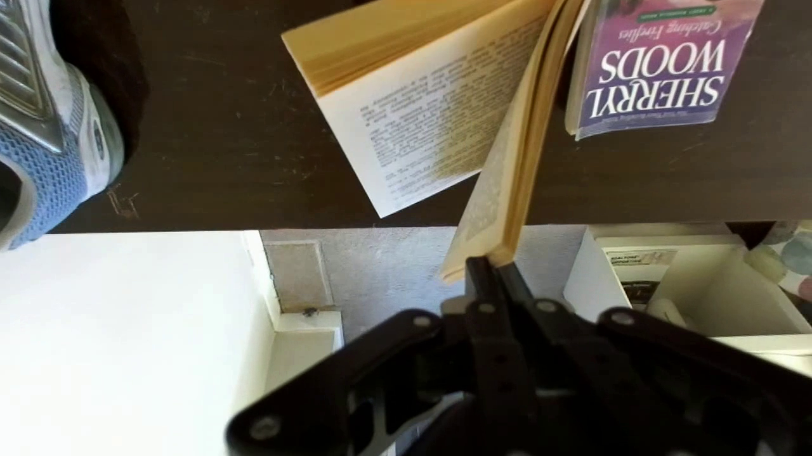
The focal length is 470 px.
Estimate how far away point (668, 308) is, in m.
1.312
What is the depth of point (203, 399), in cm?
110.3
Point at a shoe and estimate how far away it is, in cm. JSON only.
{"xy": [60, 135], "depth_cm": 28.1}
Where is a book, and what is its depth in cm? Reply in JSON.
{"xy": [661, 46], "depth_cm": 27.7}
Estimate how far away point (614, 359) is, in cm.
9.7
